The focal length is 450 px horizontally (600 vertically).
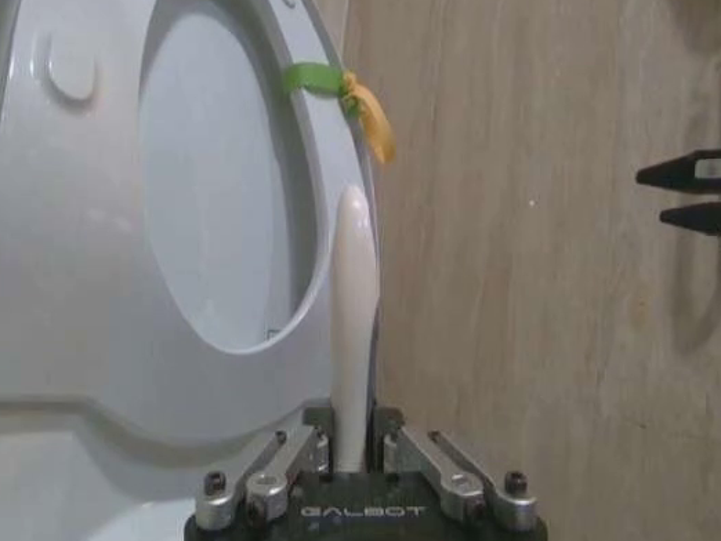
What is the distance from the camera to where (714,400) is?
60.5 cm

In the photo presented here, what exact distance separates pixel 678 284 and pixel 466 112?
1.374 feet

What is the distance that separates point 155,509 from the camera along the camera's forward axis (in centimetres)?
35.4

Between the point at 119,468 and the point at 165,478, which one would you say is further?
the point at 165,478

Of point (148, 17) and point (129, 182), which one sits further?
point (148, 17)

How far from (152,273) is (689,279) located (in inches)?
26.71

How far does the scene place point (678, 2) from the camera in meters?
0.686

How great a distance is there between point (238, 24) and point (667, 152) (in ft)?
2.016

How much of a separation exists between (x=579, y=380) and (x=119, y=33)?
687mm

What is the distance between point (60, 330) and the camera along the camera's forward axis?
272mm

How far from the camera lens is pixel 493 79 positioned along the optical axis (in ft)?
2.818

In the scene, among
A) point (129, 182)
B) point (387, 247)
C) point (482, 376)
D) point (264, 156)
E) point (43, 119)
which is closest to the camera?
point (43, 119)

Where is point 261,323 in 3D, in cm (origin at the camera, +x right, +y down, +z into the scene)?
(-11.4, 4.5, 50.0)

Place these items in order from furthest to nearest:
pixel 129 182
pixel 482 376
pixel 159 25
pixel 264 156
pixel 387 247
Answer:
pixel 387 247
pixel 482 376
pixel 264 156
pixel 159 25
pixel 129 182

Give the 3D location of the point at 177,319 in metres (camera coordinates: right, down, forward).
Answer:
(-0.139, 0.028, 0.329)

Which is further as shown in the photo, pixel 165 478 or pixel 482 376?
pixel 482 376

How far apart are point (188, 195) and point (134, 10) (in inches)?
5.21

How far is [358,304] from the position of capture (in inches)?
7.69

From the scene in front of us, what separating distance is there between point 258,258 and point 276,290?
3.4 centimetres

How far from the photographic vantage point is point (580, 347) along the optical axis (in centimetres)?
70.8

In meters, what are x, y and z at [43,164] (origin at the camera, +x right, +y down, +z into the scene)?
(-0.195, -0.049, 0.262)

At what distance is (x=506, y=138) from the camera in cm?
82.9

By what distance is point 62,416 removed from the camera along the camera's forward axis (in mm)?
287
